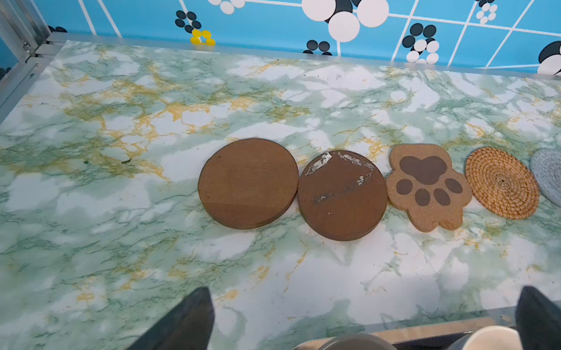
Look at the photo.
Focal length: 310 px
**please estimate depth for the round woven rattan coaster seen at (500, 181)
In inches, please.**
Close to 14.7 inches.

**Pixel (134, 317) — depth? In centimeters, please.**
Pixel (134, 317) sits about 33.3 centimeters away.

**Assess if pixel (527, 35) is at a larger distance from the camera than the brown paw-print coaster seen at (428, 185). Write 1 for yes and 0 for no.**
1

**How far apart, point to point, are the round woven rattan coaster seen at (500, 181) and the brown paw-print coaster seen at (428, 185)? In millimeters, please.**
Straight line: 110 millimeters.

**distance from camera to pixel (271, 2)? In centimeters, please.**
About 48.7 centimeters from the camera.

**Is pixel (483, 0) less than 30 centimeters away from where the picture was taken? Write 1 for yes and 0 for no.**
0

